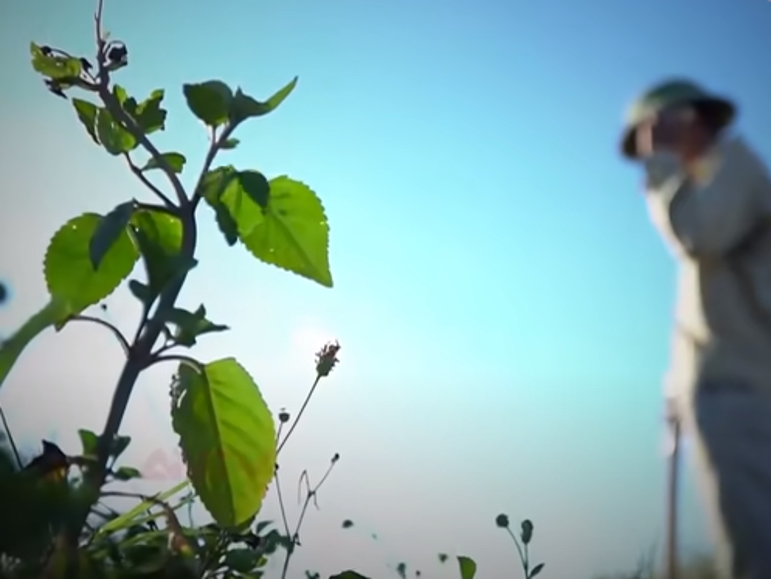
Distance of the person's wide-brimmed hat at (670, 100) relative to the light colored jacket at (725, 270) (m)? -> 0.52
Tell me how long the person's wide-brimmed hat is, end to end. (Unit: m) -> 0.29
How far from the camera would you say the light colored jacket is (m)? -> 3.68
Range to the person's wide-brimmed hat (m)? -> 3.85
